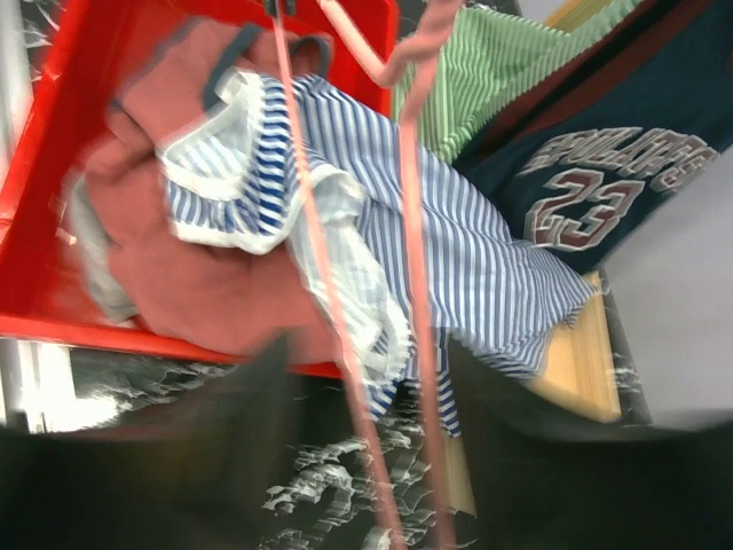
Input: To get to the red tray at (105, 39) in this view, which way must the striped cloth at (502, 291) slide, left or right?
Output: left
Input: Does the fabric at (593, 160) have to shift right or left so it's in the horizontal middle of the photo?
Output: left
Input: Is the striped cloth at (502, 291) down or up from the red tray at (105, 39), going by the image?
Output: down
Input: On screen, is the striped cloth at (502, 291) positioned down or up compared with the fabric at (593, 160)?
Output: down
